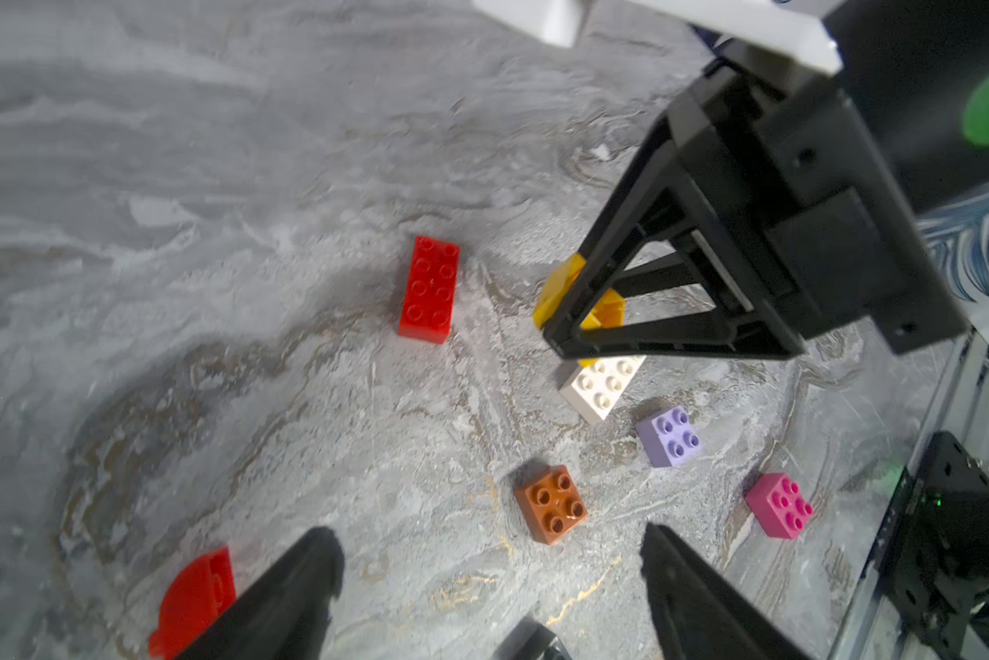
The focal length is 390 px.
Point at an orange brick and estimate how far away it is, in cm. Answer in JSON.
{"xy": [549, 499], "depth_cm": 22.7}
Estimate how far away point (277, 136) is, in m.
0.27
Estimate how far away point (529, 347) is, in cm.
28.2
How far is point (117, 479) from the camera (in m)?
0.19
